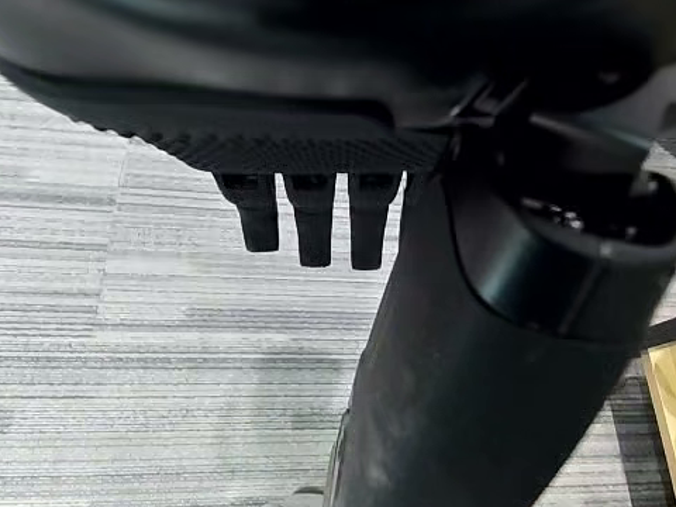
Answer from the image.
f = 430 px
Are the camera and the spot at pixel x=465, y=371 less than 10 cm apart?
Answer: Yes
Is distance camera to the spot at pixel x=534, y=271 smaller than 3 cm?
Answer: No
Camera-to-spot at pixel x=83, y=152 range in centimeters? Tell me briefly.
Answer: Approximately 60.9 cm.
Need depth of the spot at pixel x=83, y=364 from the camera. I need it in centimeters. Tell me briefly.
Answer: 51.8 cm, roughly.
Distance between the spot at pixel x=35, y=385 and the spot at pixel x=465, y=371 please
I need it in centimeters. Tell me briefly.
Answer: Just about 59.4 cm.
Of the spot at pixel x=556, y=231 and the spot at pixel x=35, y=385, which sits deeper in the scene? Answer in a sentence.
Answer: The spot at pixel x=35, y=385 is further.
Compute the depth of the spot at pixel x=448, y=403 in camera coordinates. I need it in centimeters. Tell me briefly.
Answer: Depth: 5.6 cm.
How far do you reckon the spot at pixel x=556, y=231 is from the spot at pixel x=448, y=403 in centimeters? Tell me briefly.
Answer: Somewhere around 2.7 cm.
